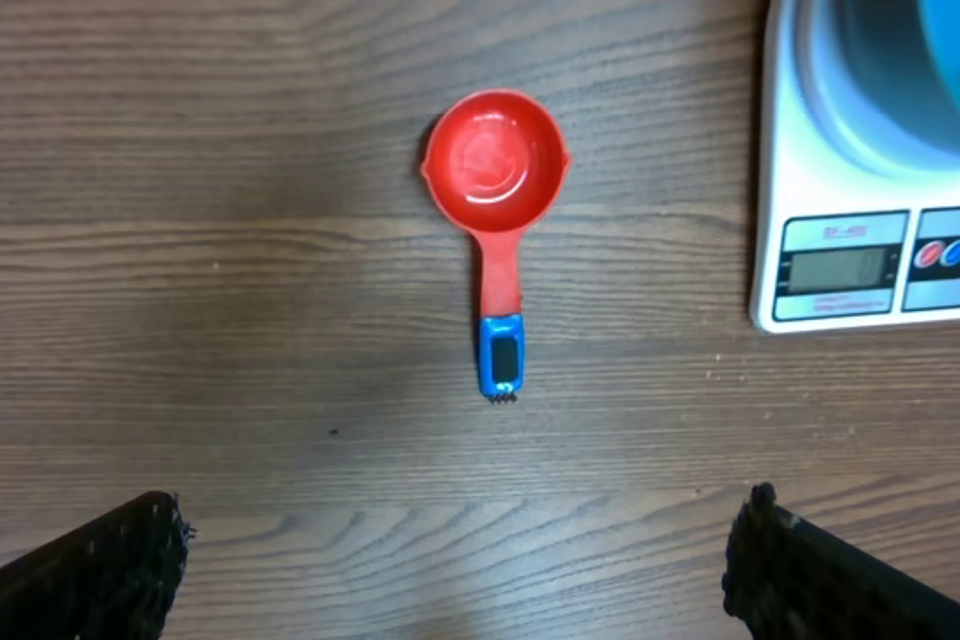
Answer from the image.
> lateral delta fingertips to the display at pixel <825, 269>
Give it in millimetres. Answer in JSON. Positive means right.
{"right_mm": 186}
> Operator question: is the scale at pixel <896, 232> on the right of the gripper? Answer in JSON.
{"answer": true}
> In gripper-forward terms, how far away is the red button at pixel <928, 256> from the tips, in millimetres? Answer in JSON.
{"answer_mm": 214}
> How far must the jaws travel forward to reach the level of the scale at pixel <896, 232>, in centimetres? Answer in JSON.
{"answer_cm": 21.4}
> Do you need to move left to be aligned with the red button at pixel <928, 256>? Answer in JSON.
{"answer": false}
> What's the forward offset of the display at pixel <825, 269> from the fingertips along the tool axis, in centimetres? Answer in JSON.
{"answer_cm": 20.8}
